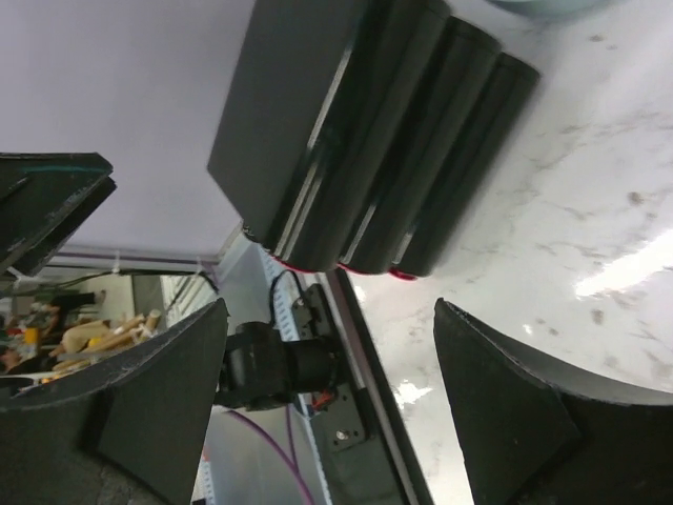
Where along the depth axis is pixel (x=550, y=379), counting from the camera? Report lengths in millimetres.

79 mm

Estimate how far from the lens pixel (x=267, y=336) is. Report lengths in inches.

17.2 in

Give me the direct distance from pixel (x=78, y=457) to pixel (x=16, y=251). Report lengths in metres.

0.185 m

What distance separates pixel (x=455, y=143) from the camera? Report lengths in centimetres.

32.0 cm

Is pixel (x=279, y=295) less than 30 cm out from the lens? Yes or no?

No

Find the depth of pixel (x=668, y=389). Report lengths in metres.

0.258 m

